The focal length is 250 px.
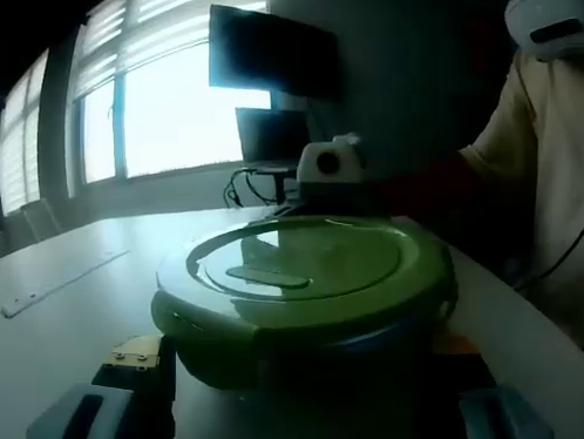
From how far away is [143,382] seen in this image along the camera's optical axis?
60mm

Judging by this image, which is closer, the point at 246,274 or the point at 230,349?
the point at 230,349

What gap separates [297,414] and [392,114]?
1.191 m

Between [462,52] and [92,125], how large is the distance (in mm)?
2524

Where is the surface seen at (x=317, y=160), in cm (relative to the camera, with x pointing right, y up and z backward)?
(2.8, 6.5, -26.6)

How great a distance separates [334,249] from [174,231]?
1.632 ft

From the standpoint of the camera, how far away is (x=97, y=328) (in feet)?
0.532

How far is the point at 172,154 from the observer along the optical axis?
1.377 m

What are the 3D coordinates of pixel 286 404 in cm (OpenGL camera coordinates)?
(-0.2, -9.9, -10.7)

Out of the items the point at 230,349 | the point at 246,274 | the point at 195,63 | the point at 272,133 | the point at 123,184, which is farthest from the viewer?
the point at 123,184

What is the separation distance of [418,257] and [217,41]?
906 millimetres

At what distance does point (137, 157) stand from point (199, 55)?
2.566 feet

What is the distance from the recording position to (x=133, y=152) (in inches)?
55.04

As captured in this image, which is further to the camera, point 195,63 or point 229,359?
point 195,63

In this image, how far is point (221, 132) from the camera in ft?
4.334

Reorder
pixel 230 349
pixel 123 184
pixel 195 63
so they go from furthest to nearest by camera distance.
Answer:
pixel 123 184, pixel 195 63, pixel 230 349

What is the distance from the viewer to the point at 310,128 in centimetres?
109.9

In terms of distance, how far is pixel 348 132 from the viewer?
1.086 metres

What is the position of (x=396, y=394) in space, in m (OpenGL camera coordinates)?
(0.059, -0.096, -0.103)

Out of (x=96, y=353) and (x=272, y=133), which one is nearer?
(x=96, y=353)

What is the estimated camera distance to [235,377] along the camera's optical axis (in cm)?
7.0

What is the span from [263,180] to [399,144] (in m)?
0.691

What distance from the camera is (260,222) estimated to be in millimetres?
204
